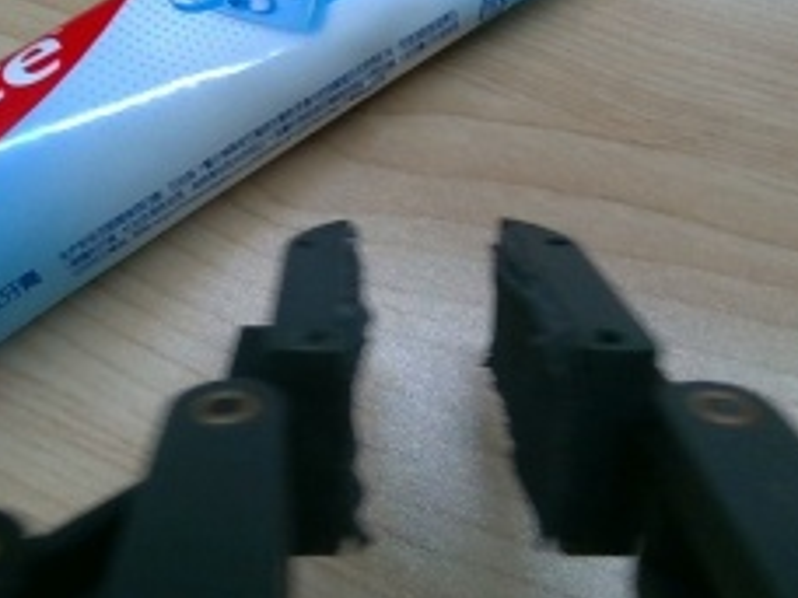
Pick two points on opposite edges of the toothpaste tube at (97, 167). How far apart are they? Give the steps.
Actual span: about 3.7 cm
Edge pixels: (22, 51), (143, 239)
Span in pixels = sqrt((143 - 22)^2 + (239 - 51)^2) = 224 px
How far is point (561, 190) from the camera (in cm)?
14.3
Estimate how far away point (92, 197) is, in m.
0.121
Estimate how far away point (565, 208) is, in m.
0.141
